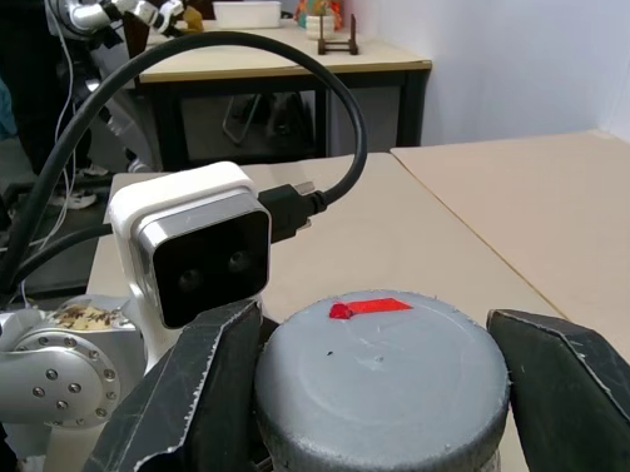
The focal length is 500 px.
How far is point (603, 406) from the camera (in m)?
0.07
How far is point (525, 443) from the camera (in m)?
0.09
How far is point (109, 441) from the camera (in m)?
0.06
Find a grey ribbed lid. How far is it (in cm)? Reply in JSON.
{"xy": [376, 388], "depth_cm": 8.3}
